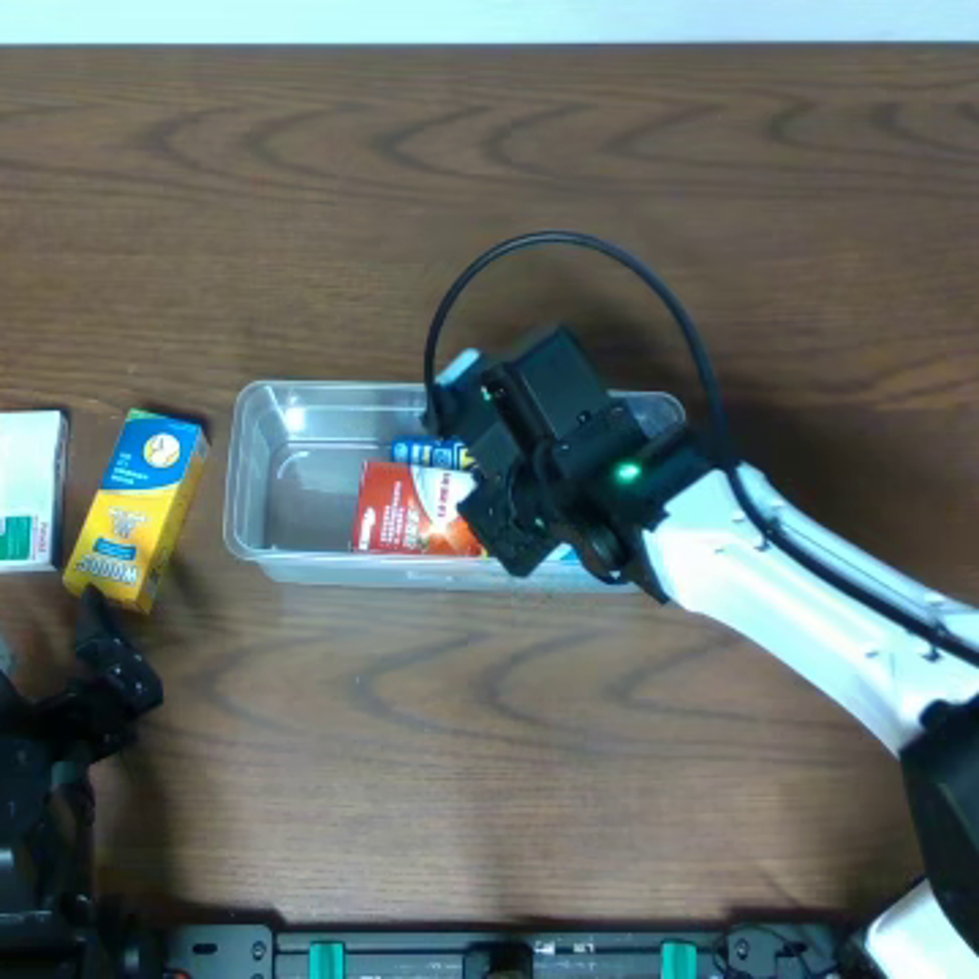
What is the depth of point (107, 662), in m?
0.722
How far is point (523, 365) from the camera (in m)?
0.655
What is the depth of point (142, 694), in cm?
74.1
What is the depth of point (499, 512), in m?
0.782
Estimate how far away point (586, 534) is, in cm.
62.2
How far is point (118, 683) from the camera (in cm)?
72.9
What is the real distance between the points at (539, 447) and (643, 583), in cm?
10.0
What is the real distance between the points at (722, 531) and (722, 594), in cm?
2.9
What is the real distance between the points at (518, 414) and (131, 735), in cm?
29.6
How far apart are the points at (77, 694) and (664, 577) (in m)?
0.331
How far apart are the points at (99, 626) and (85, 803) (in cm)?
10.0
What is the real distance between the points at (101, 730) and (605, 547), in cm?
31.6
